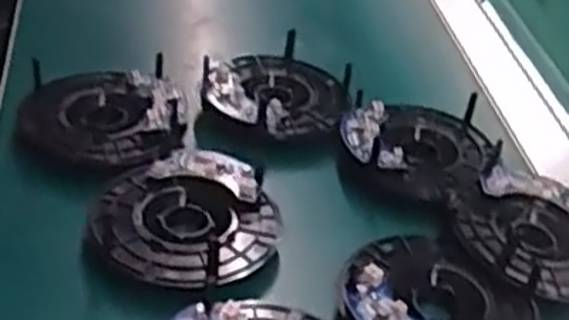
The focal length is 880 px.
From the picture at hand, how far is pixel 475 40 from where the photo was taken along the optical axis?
990 mm

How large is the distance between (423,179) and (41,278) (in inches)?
9.14

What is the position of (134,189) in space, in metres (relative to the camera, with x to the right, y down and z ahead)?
(-0.084, 0.017, 0.497)

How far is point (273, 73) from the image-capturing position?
0.621 meters

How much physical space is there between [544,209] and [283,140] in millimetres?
170

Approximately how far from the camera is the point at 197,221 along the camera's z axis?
1.634ft

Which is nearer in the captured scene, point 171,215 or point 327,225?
point 171,215

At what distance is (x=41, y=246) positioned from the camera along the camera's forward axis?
0.480m

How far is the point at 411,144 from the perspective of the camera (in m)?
0.565

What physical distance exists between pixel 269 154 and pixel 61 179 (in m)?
0.131

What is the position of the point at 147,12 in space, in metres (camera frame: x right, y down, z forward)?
(-0.137, -0.148, 0.895)

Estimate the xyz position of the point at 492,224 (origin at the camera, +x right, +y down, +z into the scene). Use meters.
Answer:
(0.120, 0.037, 0.502)

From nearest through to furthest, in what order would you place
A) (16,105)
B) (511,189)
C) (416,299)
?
(416,299)
(511,189)
(16,105)

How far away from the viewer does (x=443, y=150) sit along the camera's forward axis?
1.859ft

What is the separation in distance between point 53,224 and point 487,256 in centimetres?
24.1

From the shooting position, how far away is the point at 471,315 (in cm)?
44.5

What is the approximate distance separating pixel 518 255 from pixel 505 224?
41 mm

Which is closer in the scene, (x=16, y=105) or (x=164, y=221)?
(x=164, y=221)

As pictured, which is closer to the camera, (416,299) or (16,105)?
(416,299)

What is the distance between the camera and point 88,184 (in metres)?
0.508

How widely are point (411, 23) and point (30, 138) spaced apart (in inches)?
20.67

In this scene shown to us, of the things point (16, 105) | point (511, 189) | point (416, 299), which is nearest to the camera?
point (416, 299)

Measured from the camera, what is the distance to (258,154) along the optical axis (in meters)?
0.563
